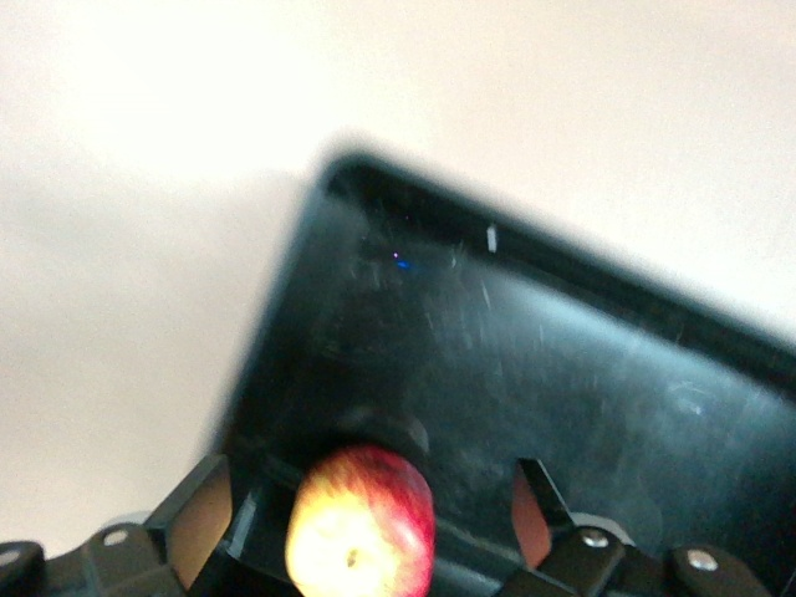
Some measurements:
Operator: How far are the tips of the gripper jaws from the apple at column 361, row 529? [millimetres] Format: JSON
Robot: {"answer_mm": 52}
